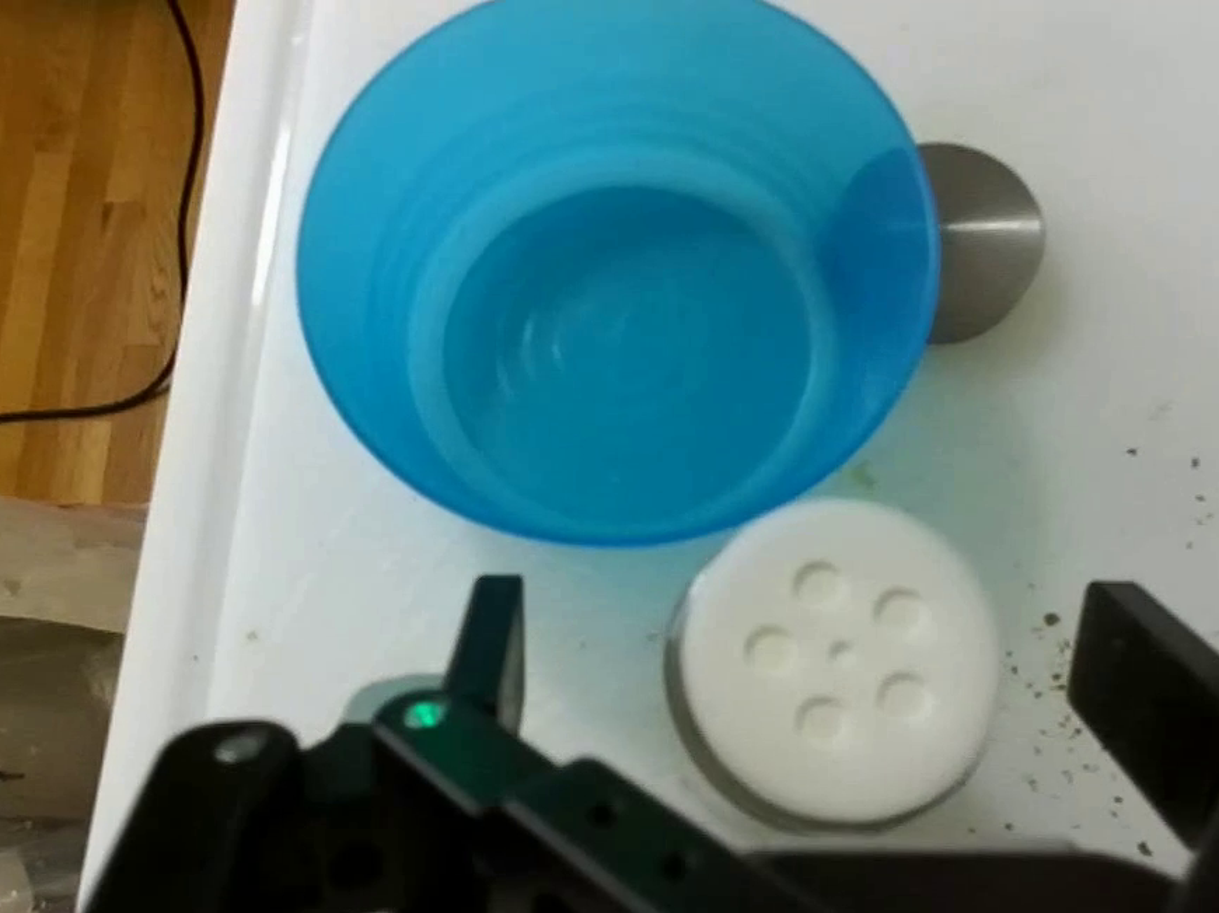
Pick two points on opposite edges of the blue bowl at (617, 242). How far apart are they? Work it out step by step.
Physical size ≈ 11.6 cm
Edges: (297, 272), (938, 272)
Apparent size = 938 - 297 = 641 px
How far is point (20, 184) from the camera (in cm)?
146.3
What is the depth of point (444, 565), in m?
0.22
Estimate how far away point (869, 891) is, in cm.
9.0
